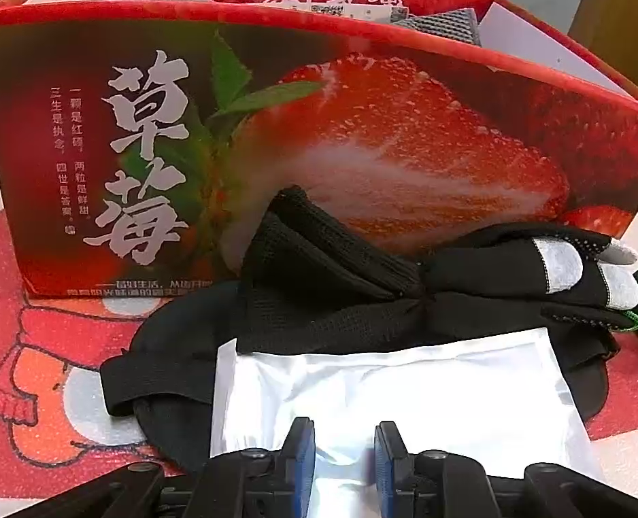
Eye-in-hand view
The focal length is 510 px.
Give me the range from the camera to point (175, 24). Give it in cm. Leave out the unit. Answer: 14.4
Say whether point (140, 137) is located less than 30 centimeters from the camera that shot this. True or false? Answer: True
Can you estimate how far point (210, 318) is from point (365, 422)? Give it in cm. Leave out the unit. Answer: 7.4
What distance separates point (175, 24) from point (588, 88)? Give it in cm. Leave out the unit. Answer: 16.0
